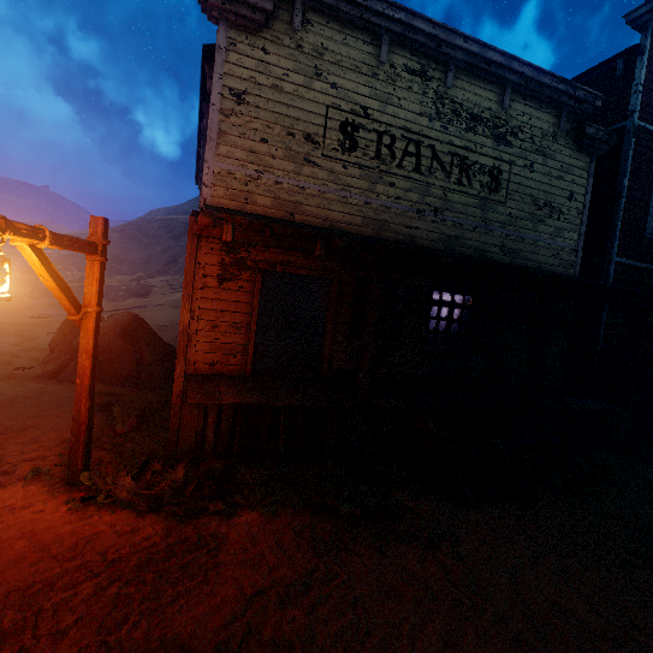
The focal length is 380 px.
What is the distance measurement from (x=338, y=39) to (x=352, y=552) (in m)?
9.14

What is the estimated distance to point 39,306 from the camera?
27.1 m

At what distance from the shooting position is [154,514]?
4.50 meters

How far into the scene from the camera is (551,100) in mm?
9718

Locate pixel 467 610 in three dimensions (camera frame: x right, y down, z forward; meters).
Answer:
(1.31, 2.63, 3.55)

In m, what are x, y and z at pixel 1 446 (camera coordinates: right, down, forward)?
(-4.84, 1.79, 5.82)

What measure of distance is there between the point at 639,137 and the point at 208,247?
41.9 feet

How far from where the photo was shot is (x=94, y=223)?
4.72 meters

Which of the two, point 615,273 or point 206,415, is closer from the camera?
point 206,415

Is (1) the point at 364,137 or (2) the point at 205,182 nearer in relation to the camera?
(2) the point at 205,182

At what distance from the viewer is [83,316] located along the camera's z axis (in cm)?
478

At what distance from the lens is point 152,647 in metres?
2.87

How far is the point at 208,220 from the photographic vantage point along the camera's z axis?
5190 mm

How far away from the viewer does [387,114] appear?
27.6 ft

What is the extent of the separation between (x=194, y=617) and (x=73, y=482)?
9.03 feet

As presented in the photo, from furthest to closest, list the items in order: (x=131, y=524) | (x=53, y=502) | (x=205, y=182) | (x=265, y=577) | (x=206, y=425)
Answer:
(x=205, y=182) > (x=206, y=425) > (x=53, y=502) > (x=131, y=524) > (x=265, y=577)

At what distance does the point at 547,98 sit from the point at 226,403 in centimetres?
1067

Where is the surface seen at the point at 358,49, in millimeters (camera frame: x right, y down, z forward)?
(683, -5801, 8057)

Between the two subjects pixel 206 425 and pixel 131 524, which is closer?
pixel 131 524

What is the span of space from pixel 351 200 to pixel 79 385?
6.09m

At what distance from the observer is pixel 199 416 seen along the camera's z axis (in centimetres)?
585

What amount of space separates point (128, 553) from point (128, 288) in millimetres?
31842

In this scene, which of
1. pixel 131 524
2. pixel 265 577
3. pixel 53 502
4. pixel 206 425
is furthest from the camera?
pixel 206 425
